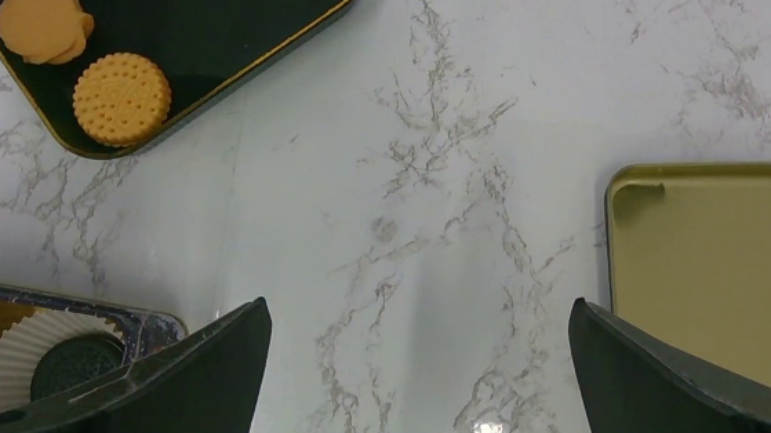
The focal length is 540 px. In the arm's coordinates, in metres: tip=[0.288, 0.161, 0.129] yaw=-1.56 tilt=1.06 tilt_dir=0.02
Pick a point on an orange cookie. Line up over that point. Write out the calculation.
Orange cookie: pixel (120, 95)
Spot straight below the gripper: (423, 331)
Error right in the image ≈ -0.152 m
Error up in the image ≈ 0.116 m
Image right, in the arm's axes = (cos(yaw), sin(yaw)) = (cos(-1.56), sin(-1.56)) = (0.011, -1.000)
Image up, in the arm's axes = (-sin(yaw), cos(yaw)) = (1.000, 0.011)
Move = error right × image right + error up × image up = -0.152 × (0.011, -1.000) + 0.116 × (1.000, 0.011) = (0.114, 0.153) m
New position = tip + move = (0.288, 0.161) + (0.114, 0.153) = (0.402, 0.314) m
Distance to move = √(0.114² + 0.153²) = 0.191 m
Lined up already (within 0.02 m)? 0.191 ≥ 0.02, so no
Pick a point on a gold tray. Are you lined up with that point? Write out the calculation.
Gold tray: pixel (739, 261)
Spot straight below the gripper: (423, 331)
Error right in the image ≈ 0.158 m
Error up in the image ≈ 0.033 m
Image right, in the arm's axes = (cos(yaw), sin(yaw)) = (cos(-1.56), sin(-1.56)) = (0.011, -1.000)
Image up, in the arm's axes = (-sin(yaw), cos(yaw)) = (1.000, 0.011)
Move = error right × image right + error up × image up = 0.158 × (0.011, -1.000) + 0.033 × (1.000, 0.011) = (0.035, -0.158) m
New position = tip + move = (0.288, 0.161) + (0.035, -0.158) = (0.323, 0.003) m
Distance to move = √(0.035² + (-0.158)²) = 0.162 m
Lined up (within 0.02 m)? 0.162 ≥ 0.02, so no
